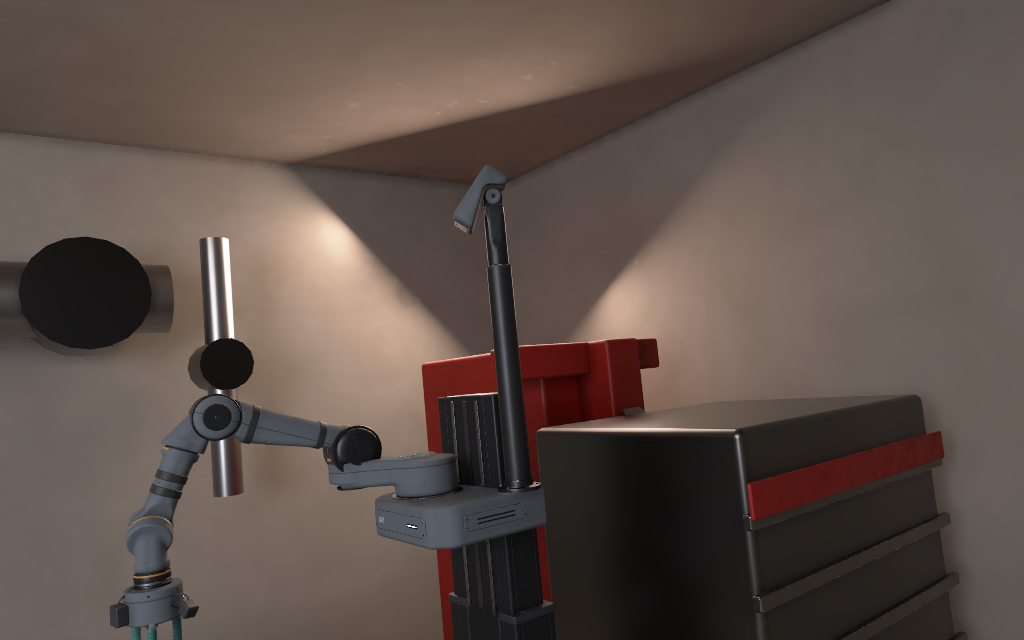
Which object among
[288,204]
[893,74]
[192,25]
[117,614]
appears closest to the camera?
[117,614]

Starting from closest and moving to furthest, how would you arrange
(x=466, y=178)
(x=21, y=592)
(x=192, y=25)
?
(x=192, y=25), (x=21, y=592), (x=466, y=178)

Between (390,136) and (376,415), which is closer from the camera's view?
(390,136)

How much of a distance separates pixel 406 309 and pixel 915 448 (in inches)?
84.02

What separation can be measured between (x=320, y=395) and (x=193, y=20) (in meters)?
1.562

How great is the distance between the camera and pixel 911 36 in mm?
1987

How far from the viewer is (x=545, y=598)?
6.891ft

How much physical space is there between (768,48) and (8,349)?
2689mm

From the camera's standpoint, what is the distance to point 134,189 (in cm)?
258.8

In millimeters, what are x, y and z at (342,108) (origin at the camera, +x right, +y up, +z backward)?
(-592, 739, -2433)

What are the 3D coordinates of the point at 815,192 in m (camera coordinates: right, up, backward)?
(0.971, 0.408, -2.227)

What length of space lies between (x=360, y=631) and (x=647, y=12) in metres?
2.561

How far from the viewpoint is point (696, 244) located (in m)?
2.605

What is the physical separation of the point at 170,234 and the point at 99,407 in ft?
2.232

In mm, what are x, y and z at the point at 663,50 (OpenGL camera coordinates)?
(482, 858, -2216)

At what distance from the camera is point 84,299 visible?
2.181 m

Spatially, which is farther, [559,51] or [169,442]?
[559,51]

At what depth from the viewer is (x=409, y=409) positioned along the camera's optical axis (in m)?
3.153

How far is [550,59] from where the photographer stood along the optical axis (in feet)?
7.235

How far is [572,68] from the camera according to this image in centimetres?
228.5

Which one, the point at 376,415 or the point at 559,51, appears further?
the point at 376,415

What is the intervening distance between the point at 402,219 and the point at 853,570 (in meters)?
2.371

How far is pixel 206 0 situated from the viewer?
1712 mm
